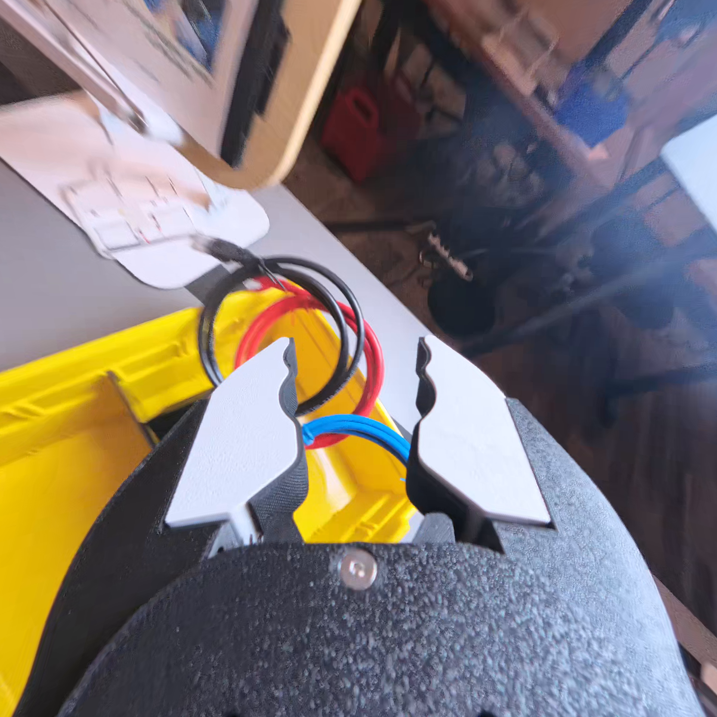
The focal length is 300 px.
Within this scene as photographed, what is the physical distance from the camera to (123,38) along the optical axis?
16.3 cm

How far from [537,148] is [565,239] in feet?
1.270

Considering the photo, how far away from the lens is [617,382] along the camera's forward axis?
72.13 inches

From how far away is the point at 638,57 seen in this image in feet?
5.153

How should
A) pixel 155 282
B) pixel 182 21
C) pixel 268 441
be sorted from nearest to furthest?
pixel 268 441 → pixel 182 21 → pixel 155 282

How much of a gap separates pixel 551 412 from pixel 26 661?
189.6 cm

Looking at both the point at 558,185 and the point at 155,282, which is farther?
the point at 558,185

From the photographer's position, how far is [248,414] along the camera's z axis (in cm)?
8.6

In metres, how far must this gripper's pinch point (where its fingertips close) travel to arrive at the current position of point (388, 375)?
0.239

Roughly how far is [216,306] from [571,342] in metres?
2.220

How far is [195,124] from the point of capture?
17.6 centimetres

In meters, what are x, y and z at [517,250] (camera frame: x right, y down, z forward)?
(0.832, -0.566, 1.575)

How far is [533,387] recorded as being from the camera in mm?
1620

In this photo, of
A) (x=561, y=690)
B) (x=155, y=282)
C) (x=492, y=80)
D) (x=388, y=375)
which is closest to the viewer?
(x=561, y=690)

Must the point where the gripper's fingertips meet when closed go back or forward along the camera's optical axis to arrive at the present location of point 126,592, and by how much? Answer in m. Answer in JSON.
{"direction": "back", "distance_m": 0.094}

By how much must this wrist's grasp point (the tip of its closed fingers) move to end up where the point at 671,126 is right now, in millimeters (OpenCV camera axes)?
(1547, -1138, 1344)

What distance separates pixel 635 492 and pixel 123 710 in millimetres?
2390

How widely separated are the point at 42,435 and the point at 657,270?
0.545m

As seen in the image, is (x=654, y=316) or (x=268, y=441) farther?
(x=654, y=316)

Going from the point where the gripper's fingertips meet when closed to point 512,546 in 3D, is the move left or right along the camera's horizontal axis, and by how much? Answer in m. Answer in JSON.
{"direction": "right", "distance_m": 0.029}

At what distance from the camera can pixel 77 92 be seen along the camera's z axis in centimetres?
32.9

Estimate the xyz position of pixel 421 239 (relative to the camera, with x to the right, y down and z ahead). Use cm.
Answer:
(34.3, -64.4, 162.8)

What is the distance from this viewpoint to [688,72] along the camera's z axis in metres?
1.402

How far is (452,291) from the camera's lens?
1.521 meters

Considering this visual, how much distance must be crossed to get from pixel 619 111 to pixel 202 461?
1.534 metres

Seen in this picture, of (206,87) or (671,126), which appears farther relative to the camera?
(671,126)

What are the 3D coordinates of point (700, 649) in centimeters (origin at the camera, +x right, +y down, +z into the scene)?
(55.2, 47.0, 48.5)
